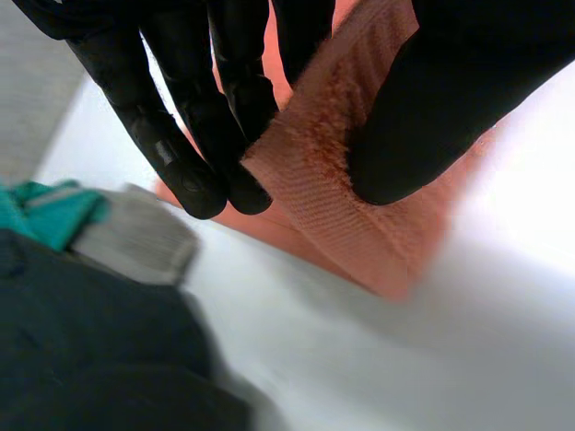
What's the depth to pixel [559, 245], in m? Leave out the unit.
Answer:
0.161
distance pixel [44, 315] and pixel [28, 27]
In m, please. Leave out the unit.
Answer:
0.522
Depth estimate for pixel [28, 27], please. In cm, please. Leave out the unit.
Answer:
53.9
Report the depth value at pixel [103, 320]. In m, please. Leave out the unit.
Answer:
0.226
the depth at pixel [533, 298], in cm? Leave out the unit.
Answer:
16.0
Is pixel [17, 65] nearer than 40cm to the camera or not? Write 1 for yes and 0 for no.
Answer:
0
